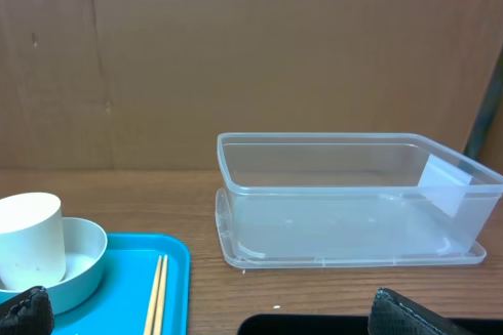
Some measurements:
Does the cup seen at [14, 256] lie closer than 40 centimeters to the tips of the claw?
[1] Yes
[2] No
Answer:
[1]
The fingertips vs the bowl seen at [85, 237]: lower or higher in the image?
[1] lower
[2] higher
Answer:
[1]
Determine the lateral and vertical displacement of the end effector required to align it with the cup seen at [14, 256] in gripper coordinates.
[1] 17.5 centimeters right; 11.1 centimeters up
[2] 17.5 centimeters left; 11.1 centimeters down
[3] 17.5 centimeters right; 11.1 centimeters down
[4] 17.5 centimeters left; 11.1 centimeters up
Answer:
[2]
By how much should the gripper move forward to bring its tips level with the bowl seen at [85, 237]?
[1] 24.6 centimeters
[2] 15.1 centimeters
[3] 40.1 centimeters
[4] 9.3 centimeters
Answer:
[1]
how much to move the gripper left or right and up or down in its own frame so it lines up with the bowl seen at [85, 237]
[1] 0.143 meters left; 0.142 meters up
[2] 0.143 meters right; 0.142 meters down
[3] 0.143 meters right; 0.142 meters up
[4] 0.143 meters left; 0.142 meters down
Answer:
[4]
